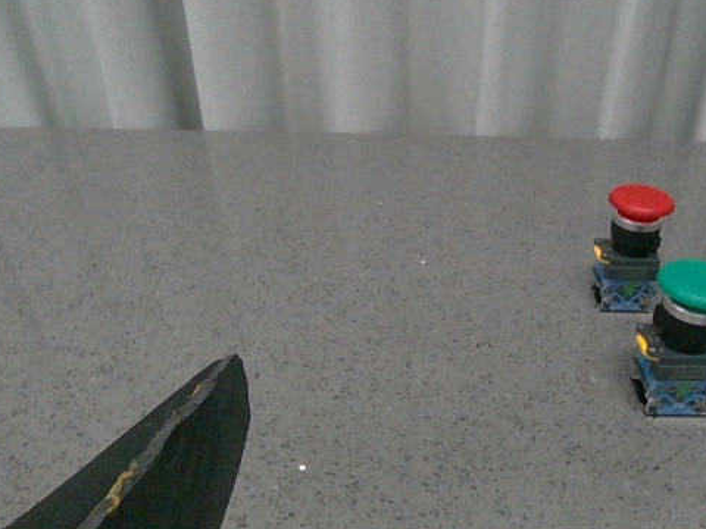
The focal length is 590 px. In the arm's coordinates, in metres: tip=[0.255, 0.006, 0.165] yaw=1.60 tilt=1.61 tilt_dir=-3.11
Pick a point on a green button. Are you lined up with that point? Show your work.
Green button: pixel (700, 285)
Where the gripper would land if lowered straight down: below the image
Gap right in the image ~ 0.120 m
Gap up in the image ~ 0.146 m
Image right, in the arm's axes = (cos(yaw), sin(yaw)) = (cos(1.60), sin(1.60)) = (-0.029, 1.000)
Image up, in the arm's axes = (-sin(yaw), cos(yaw)) = (-1.000, -0.029)
Move = gap right * image right + gap up * image up = 0.120 * (-0.029, 1.000) + 0.146 * (-1.000, -0.029) = (-0.149, 0.116) m
Target = tip + move = (0.255, 0.006) + (-0.149, 0.116) = (0.106, 0.122) m
Distance to move = sqrt((-0.149)**2 + 0.116**2) = 0.189 m
Lined up (within 0.02 m)? 0.189 >= 0.02, so no
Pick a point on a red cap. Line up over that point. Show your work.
Red cap: pixel (639, 202)
Where the gripper would land if lowered straight down: below the image
Gap right in the image ~ 0.123 m
Gap up in the image ~ 0.237 m
Image right, in the arm's axes = (cos(yaw), sin(yaw)) = (cos(1.60), sin(1.60)) = (-0.029, 1.000)
Image up, in the arm's axes = (-sin(yaw), cos(yaw)) = (-1.000, -0.029)
Move = gap right * image right + gap up * image up = 0.123 * (-0.029, 1.000) + 0.237 * (-1.000, -0.029) = (-0.241, 0.116) m
Target = tip + move = (0.255, 0.006) + (-0.241, 0.116) = (0.014, 0.122) m
Distance to move = sqrt((-0.241)**2 + 0.116**2) = 0.267 m
Lined up to begin with (within 0.02 m)? 0.267 >= 0.02, so no
